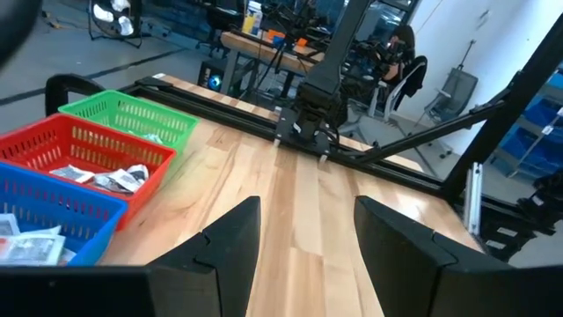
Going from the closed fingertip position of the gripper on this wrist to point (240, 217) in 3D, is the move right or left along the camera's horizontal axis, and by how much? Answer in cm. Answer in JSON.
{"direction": "left", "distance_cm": 2.3}

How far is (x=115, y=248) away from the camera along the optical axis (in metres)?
0.285

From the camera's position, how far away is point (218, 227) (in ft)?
0.253

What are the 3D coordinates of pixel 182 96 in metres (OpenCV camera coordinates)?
(-0.231, -0.149, 0.652)

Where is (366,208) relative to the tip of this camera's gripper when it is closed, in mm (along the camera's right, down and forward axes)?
(17, -4, -16)

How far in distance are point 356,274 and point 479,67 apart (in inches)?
169.83

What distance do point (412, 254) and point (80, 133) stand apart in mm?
417

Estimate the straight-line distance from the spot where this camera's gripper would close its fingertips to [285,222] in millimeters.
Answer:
306

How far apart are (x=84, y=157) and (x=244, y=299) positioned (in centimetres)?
38.4

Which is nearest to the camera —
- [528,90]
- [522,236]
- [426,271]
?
[426,271]

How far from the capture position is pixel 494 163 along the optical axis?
3937mm

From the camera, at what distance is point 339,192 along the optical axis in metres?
0.530

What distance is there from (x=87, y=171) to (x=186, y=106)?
0.936ft

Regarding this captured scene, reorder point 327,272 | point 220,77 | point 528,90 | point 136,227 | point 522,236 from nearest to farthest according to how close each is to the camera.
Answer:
point 136,227 → point 327,272 → point 528,90 → point 522,236 → point 220,77

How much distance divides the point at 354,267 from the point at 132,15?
4.302 metres

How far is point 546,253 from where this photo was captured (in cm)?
251.3

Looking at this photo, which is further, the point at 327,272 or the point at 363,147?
the point at 363,147

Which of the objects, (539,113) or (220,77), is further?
(539,113)

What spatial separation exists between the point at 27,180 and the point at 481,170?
74.5 cm

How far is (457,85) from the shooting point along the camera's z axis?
3651mm

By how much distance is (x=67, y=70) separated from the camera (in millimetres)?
2535

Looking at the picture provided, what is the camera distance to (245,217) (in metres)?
0.085

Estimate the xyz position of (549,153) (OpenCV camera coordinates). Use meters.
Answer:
(3.368, -0.096, 3.568)

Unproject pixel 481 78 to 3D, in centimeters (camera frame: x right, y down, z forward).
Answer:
(257.3, -106.8, 365.8)

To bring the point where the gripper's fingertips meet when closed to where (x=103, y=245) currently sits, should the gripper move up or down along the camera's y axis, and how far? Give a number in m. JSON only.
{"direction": "down", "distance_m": 0.058}

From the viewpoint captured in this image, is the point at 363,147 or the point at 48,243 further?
the point at 363,147

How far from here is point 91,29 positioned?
11.563ft
